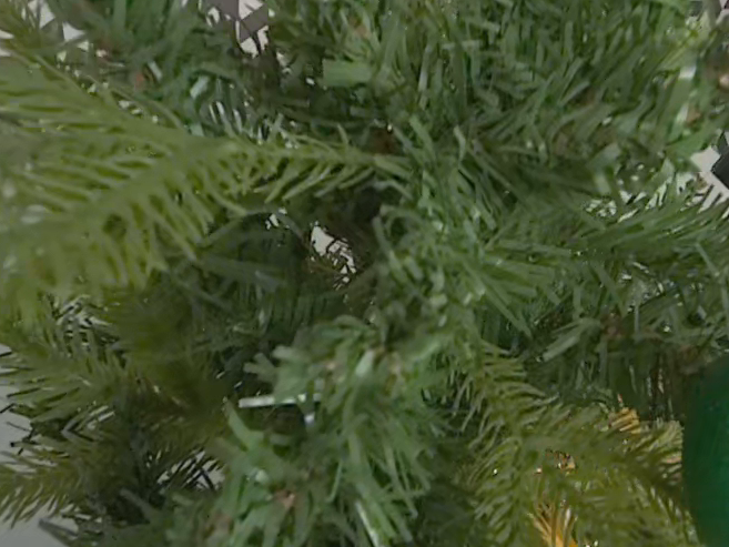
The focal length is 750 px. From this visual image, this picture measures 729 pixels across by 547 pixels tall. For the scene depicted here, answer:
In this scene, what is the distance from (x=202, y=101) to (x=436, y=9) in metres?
0.054

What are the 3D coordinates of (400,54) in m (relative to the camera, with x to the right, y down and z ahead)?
(0.009, -0.044, 0.160)

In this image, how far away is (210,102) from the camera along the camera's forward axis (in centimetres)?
15.5

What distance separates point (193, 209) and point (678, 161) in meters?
0.086

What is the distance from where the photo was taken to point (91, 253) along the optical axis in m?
0.100

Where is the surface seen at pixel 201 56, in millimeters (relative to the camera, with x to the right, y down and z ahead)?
(-31, -41, 158)

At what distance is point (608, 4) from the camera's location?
15.5 cm

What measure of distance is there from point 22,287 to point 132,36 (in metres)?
0.076

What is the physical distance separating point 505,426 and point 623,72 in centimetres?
8.1

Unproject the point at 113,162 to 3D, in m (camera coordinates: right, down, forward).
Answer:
(-0.035, -0.015, 0.116)

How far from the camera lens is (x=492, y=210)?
162 mm

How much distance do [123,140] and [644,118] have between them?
9.0 centimetres

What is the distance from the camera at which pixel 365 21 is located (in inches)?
6.08

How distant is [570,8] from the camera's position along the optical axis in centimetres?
15.8

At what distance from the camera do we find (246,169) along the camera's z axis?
0.441 feet

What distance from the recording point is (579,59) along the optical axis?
0.154m

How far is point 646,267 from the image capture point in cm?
18.2
